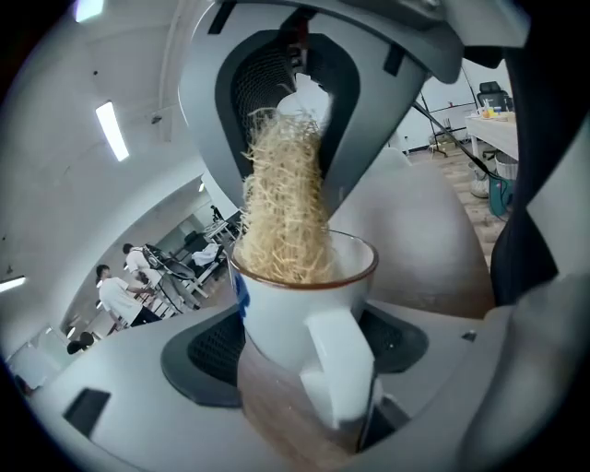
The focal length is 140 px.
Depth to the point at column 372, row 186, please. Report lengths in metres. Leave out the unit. 0.546
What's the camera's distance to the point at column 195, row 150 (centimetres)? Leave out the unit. 282.8
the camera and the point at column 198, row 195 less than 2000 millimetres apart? No
